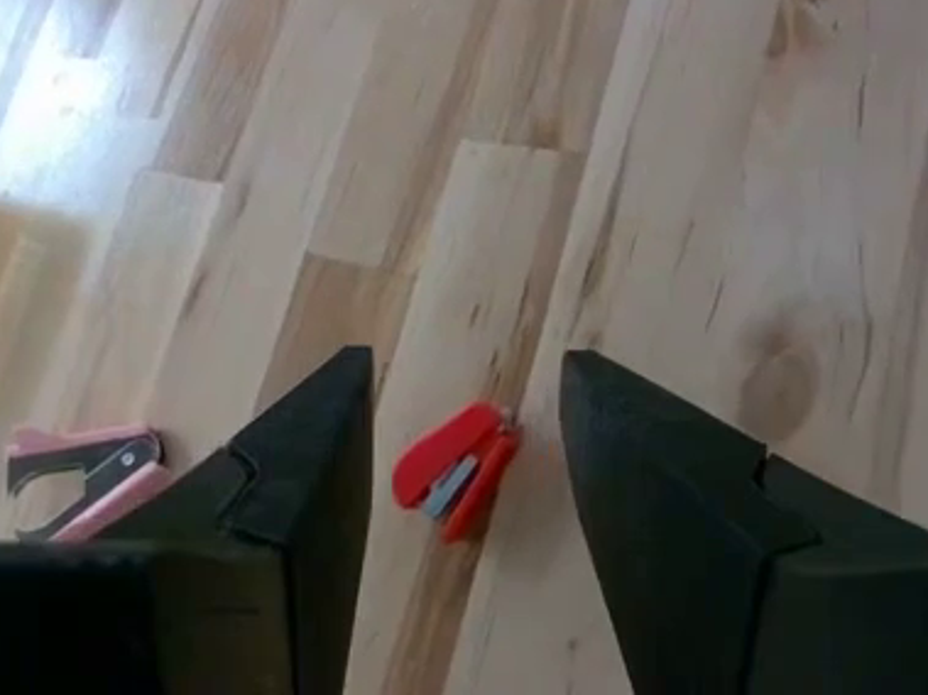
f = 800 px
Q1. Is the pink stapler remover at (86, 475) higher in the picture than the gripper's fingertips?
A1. no

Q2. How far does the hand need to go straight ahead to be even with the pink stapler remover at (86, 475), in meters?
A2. 0.134 m

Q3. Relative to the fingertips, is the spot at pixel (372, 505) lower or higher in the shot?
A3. lower

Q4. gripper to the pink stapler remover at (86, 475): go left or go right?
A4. left

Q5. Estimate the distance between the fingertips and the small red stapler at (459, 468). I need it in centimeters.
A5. 12.0 cm

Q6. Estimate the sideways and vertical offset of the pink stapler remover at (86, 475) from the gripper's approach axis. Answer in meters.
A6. left 0.118 m; down 0.106 m

